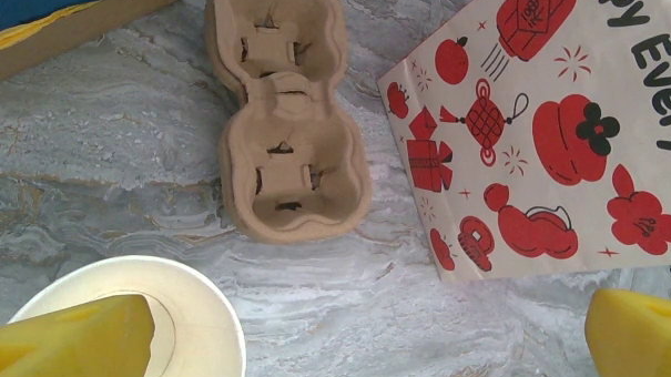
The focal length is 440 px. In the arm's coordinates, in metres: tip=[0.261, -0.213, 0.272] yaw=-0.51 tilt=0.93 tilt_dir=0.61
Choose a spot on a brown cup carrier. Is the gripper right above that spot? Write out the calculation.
Brown cup carrier: pixel (296, 185)
Spot straight below the gripper: (235, 315)
Gap right in the image: about 0.071 m
Gap up in the image: about 0.099 m
Image right, in the arm's axes = (cos(yaw), sin(yaw)) = (cos(-0.51), sin(-0.51)) = (0.873, -0.488)
Image up, in the arm's axes = (-sin(yaw), cos(yaw)) = (0.488, 0.873)
Move = gap right * image right + gap up * image up = 0.071 * (0.873, -0.488) + 0.099 * (0.488, 0.873) = (0.110, 0.052) m
New position = tip + move = (0.261, -0.213) + (0.110, 0.052) = (0.371, -0.161) m
Distance to move = sqrt(0.110^2 + 0.052^2) = 0.122 m
Lined up (within 0.02 m)? 0.122 >= 0.02, so no
